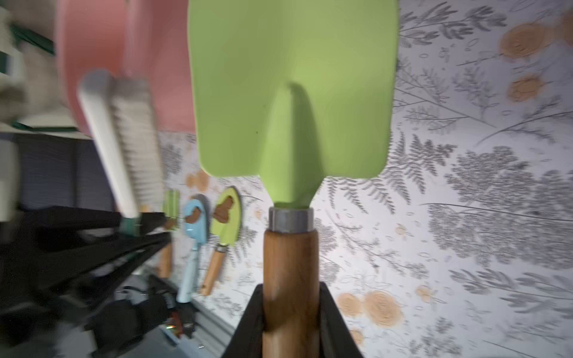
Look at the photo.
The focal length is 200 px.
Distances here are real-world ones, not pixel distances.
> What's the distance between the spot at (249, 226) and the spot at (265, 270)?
~0.284 m
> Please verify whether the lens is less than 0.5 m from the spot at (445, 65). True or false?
true
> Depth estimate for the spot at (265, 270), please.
~0.074 m
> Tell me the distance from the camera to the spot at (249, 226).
~0.348 m
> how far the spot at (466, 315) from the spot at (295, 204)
~0.249 m
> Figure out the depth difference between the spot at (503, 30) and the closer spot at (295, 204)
~0.107 m
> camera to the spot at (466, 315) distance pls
~0.203 m
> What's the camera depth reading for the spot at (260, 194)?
~0.333 m
